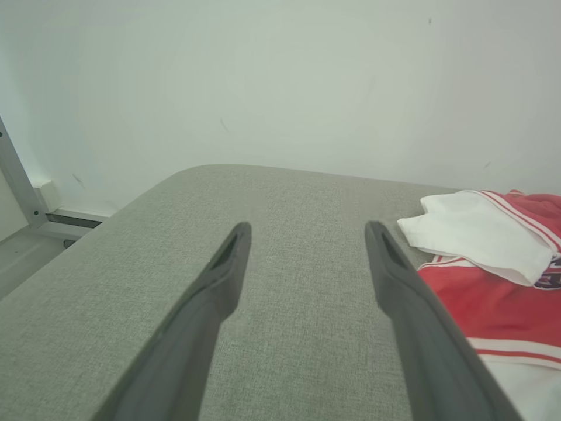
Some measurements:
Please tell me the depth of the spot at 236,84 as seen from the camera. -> 62.2 centimeters
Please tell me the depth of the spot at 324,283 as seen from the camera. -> 25.5 centimeters
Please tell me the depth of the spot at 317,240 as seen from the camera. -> 30.7 centimeters
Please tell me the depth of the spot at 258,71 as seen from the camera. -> 60.0 centimeters
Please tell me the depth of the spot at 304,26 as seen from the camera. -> 54.5 centimeters
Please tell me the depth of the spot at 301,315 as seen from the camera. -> 23.0 centimeters
